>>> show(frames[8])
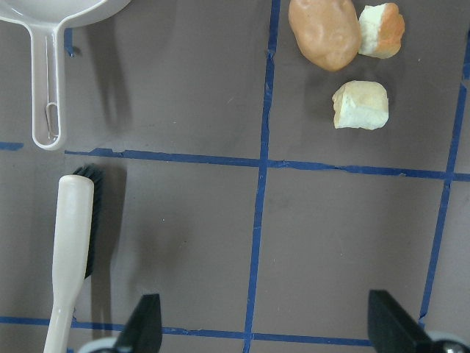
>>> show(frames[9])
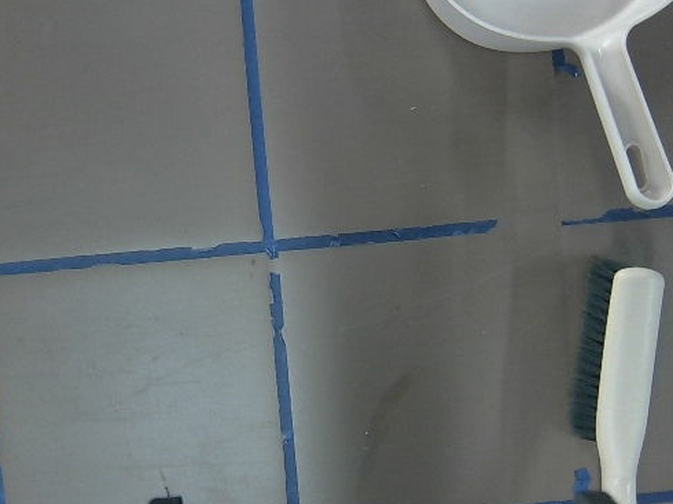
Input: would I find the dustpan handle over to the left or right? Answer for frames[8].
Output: left
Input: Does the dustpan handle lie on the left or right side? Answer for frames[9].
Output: right
